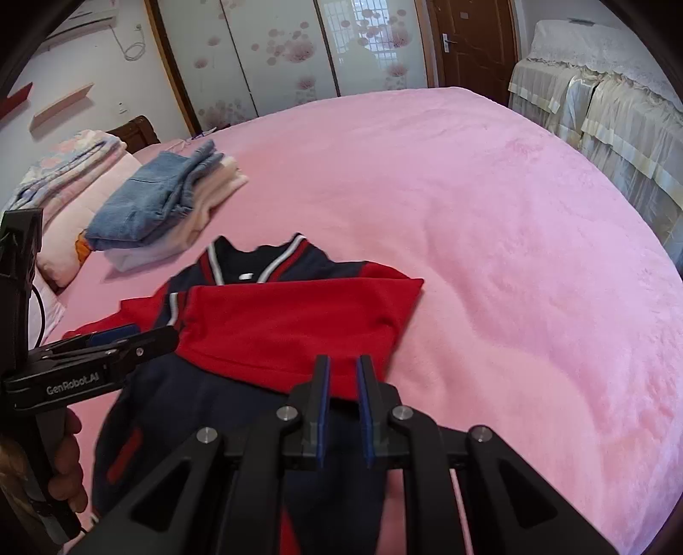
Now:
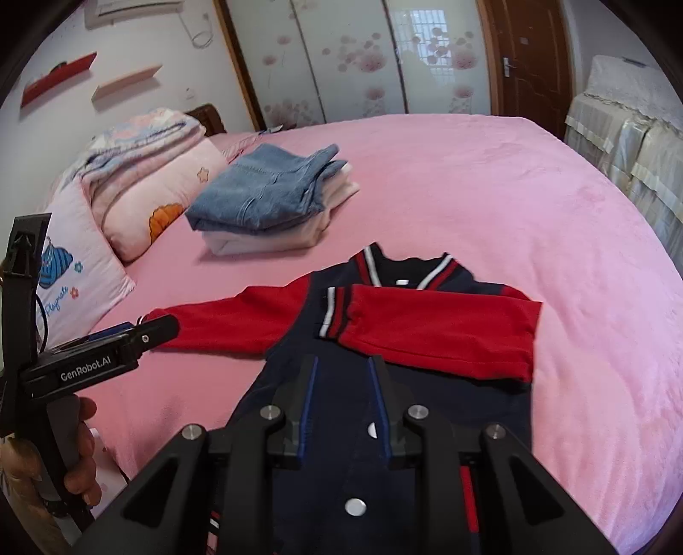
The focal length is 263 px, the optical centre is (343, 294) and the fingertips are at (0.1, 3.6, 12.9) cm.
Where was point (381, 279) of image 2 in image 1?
[225, 276]
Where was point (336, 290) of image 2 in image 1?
[178, 296]
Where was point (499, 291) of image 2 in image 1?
[357, 272]
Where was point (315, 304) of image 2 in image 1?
[166, 311]
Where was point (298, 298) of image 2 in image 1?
[156, 307]
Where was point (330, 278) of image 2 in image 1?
[181, 282]
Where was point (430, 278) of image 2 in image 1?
[274, 266]
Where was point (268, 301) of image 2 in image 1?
[134, 314]
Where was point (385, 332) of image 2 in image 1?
[216, 338]
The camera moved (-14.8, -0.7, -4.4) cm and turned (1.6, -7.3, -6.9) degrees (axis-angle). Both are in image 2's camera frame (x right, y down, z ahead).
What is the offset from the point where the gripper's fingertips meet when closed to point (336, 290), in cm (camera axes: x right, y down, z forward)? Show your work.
In image 1: (178, 296)
Lens distortion: too large to triangulate
Depth by eye ≈ 33.2 cm
Right of the camera = (x - centre x) · depth / focal length = (336 - 343) · 33.2 / 263 = -0.9 cm
Down from the camera = (y - centre y) · depth / focal length = (290 - 294) · 33.2 / 263 = -0.5 cm
From the fingertips = (right, down, depth) - fingertips = (-0.9, -0.5, 33.2) - (0.1, 3.6, 12.9) = (-1.0, -4.1, 20.3) cm
Between the fingers? no
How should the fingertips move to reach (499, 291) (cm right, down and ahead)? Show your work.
In image 1: (357, 272)
Lens distortion: too large to triangulate
Depth by eye ≈ 28.8 cm
Right of the camera ≈ 19.6 cm
Down from the camera ≈ -0.3 cm
From the fingertips = (right, down, depth) - fingertips = (19.6, -0.3, 28.8) - (0.1, 3.6, 12.9) = (19.5, -3.9, 15.9) cm
Between the fingers? no
